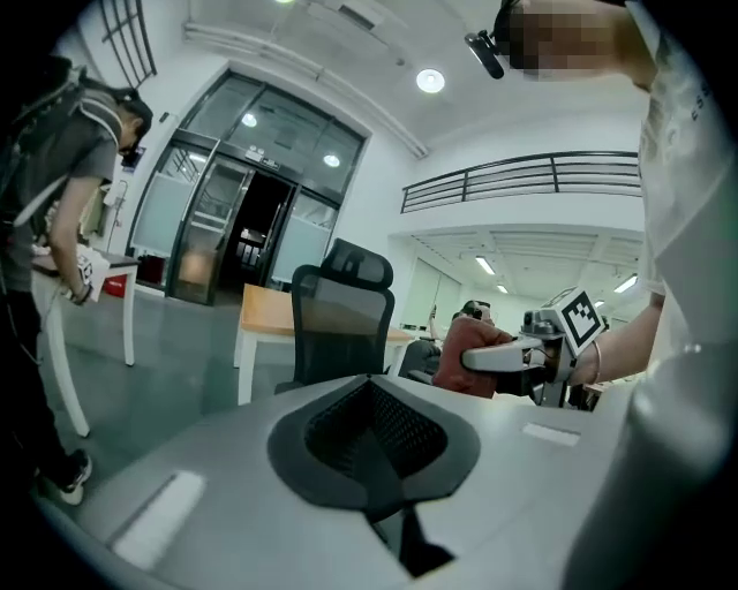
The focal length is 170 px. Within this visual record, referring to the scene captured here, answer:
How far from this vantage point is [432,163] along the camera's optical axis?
3420mm

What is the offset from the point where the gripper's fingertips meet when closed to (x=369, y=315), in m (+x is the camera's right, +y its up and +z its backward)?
(-0.005, -0.044, -0.662)

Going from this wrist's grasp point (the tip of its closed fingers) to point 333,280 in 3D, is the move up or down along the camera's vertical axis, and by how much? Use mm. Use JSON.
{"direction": "up", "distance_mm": 103}

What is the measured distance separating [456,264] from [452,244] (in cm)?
166.7

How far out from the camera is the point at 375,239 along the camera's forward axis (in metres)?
3.640

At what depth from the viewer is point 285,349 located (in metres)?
1.896

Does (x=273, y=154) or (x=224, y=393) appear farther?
(x=273, y=154)

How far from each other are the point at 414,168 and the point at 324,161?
2344 millimetres

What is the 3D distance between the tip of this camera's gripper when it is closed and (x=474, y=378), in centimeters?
15.4

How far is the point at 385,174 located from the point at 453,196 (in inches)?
65.54

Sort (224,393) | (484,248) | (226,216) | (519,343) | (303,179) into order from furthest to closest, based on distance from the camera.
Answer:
1. (484,248)
2. (303,179)
3. (226,216)
4. (224,393)
5. (519,343)

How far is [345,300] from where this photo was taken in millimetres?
697

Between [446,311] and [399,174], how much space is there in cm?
486.6

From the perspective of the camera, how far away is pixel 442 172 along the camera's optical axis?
315.5 cm

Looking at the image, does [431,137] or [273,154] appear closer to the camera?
[273,154]

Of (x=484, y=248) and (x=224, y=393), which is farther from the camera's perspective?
(x=484, y=248)

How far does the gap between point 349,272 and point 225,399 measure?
1.183 metres

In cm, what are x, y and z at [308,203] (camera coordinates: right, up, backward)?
(-113.9, 169.9, -298.4)

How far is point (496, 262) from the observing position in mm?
3813

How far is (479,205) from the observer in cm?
226.0

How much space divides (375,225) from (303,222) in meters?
1.471

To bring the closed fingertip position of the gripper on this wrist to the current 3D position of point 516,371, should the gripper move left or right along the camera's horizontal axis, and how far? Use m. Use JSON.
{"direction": "right", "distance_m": 0.165}

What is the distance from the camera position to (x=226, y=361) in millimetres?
1232

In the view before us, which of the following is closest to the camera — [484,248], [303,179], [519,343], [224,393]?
[519,343]

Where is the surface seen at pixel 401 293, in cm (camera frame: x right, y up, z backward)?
(83.4, 0.1, -438.0)

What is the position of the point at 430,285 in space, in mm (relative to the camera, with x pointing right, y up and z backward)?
(1949, 257, -5338)

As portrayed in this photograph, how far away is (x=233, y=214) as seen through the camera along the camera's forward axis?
2.206 metres
